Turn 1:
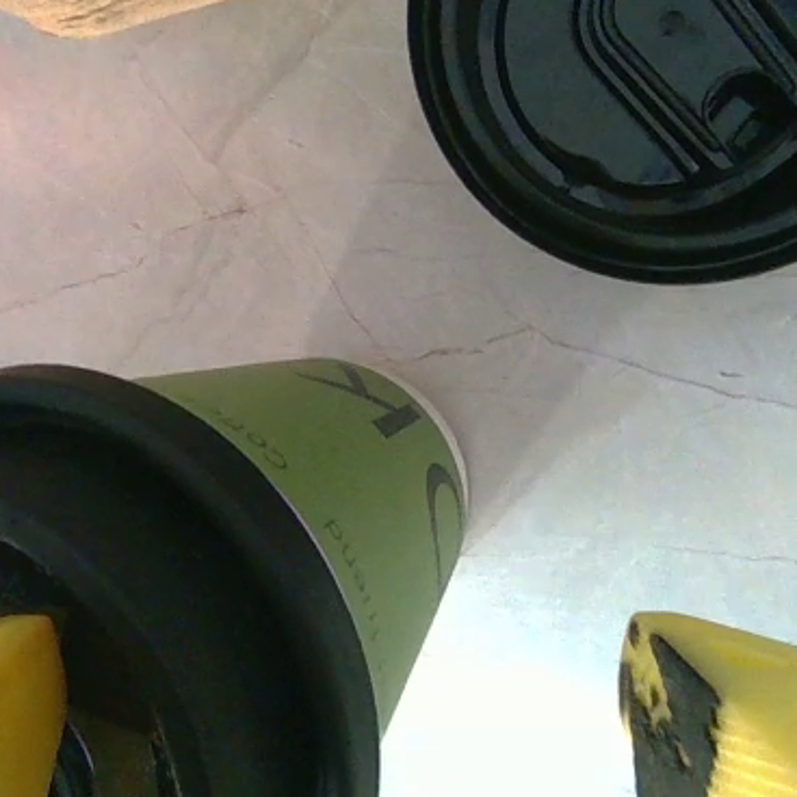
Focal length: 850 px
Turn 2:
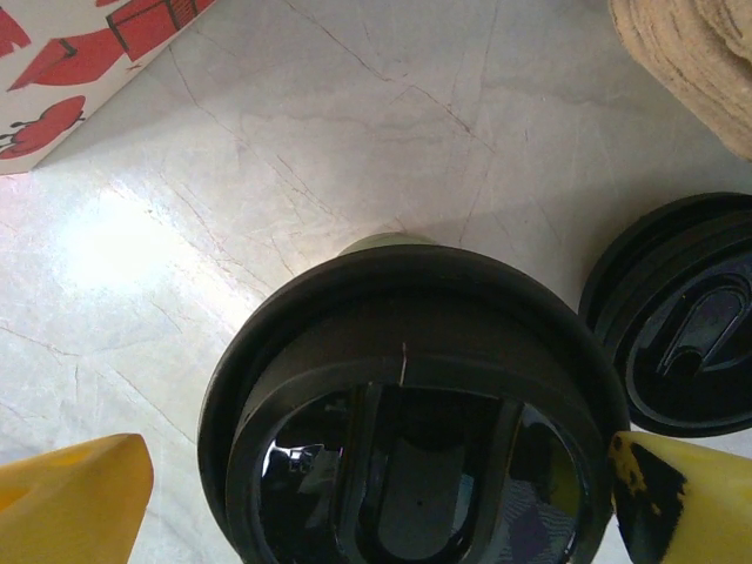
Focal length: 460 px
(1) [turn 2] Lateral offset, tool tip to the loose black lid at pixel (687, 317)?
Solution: Right 0.116 meters.
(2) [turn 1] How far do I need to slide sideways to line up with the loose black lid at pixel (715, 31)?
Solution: Right 0.068 meters.
